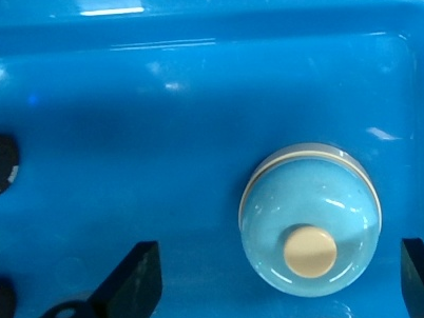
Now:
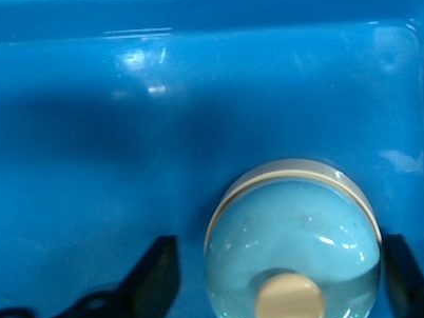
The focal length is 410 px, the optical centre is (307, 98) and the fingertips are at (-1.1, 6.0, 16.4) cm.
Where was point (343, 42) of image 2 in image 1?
[347, 49]
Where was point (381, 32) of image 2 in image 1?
[379, 41]
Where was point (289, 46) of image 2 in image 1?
[300, 53]
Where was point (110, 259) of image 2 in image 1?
[160, 226]
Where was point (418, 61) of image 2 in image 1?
[409, 64]
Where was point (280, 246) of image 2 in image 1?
[301, 207]
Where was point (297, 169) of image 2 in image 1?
[312, 150]
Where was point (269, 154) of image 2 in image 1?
[288, 139]
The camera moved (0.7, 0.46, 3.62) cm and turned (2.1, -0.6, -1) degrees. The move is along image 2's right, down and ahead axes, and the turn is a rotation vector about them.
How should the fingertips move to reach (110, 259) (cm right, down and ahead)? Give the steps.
In image 1: (160, 226)
Lens distortion: small
With the camera's turn undone = (160, 226) rotated by (-2.1, 0.6, 1) degrees = (161, 240)
Disparity in x = 161 - 110 = 51 px
Pixels from centre = 161 - 307 = -146 px
Depth = (focal length * move right - pixels from centre * move ahead) / disparity = (410 * 0.7 - (-146) * 3.62) / 51 = (287 - (-528.52)) / 51 = 815.52 / 51 = 16.0 cm
Right of the camera: about -7.8 cm
Down from the camera: about 6.4 cm
From the fingertips = (right, down, depth) - fingertips = (-7.8, 6.4, 16.0) - (-1.1, 6.0, 16.4) = (-6.7, 0.4, -0.4) cm
Between the fingers? no
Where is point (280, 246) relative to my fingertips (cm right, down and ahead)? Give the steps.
In image 1: (301, 207)
Lens distortion: small
With the camera's turn undone = (301, 207) rotated by (-2.1, 0.6, 1) degrees = (303, 223)
Disparity in x = 303 - 280 = 23 px
Pixels from centre = 303 - 307 = -4 px
Depth = (focal length * move right - pixels from centre * move ahead) / disparity = (410 * 0.7 - (-4) * 3.62) / 23 = (287 - (-14.48)) / 23 = 301.48 / 23 = 13.1 cm
Right of the camera = (x - centre x) * depth / focal length = (280 - 307) * 13.1 / 410 = -0.9 cm
Down from the camera = (y - centre y) * depth / focal length = (246 - 98) * 13.1 / 410 = 4.7 cm
From the fingertips = (right, down, depth) - fingertips = (-0.9, 4.7, 13.1) - (-1.1, 6.0, 16.4) = (0.2, -1.3, -3.3) cm
Between the fingers? maybe
